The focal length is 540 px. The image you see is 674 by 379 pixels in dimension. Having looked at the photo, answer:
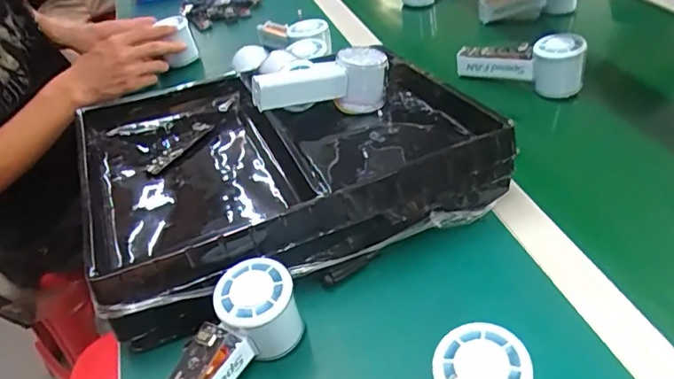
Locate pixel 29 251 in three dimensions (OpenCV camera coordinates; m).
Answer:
(-0.500, 0.100, 0.875)

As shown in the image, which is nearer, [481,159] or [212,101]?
[481,159]

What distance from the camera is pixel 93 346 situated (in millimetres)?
818

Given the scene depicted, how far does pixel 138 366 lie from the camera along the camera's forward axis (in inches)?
16.89

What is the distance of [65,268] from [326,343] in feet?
2.15

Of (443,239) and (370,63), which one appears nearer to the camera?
(443,239)

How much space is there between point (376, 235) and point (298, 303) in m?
0.09

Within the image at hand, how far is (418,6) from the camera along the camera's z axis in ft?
3.03

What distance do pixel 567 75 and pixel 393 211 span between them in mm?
331

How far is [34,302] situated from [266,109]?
637mm

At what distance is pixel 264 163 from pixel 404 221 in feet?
0.51

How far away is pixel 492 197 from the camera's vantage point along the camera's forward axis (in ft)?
1.67

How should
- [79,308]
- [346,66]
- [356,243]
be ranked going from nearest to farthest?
[356,243], [346,66], [79,308]

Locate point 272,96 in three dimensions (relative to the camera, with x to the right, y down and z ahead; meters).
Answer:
(-0.066, -0.096, 0.552)

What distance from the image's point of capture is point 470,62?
68.9 cm

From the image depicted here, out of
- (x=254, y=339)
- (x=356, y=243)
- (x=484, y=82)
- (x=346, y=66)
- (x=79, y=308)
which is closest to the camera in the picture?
(x=254, y=339)

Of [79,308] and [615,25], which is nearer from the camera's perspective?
[79,308]

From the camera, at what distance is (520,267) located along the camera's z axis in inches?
18.24

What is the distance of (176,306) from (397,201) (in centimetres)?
19.6

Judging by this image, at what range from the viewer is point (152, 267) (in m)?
0.44

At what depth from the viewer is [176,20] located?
78.2cm

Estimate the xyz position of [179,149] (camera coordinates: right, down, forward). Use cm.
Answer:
(-16.4, -4.2, 56.1)

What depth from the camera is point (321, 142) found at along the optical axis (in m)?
0.56
